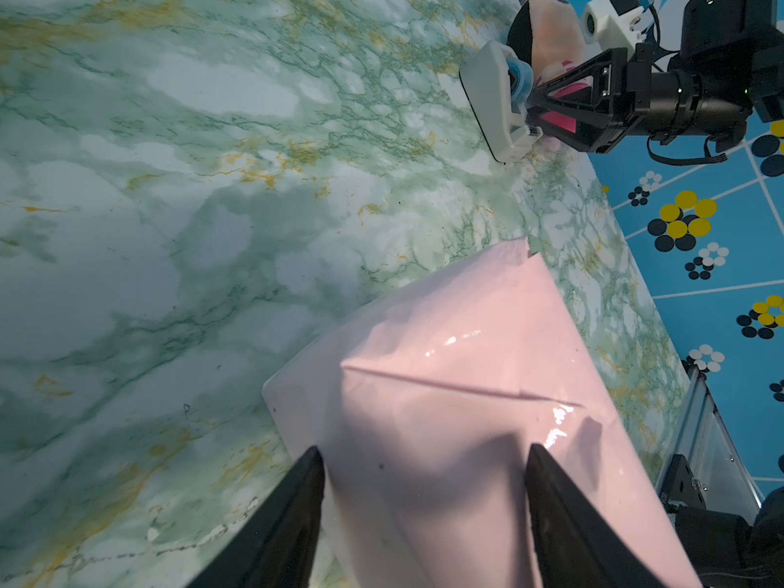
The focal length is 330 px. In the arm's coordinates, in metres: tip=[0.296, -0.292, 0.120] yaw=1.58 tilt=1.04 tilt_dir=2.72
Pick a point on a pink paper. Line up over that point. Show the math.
Pink paper: at (456, 374)
Spot straight below the gripper: (419, 463)
Gap right in the image: about -0.003 m
Gap up in the image: about 0.020 m
Image right, in the arm's axes = (cos(yaw), sin(yaw)) = (cos(1.58), sin(1.58)) = (-0.009, 1.000)
Image up, in the arm's axes = (-sin(yaw), cos(yaw)) = (-1.000, -0.009)
Move = gap right * image right + gap up * image up = -0.003 * (-0.009, 1.000) + 0.020 * (-1.000, -0.009) = (-0.020, -0.003) m
Target = tip + move = (0.296, -0.292) + (-0.020, -0.003) = (0.276, -0.295) m
Length of the move = sqrt((-0.020)^2 + (-0.003)^2) = 0.02022 m
Lined up before the move (within 0.02 m)? 0.02022 >= 0.02, so no
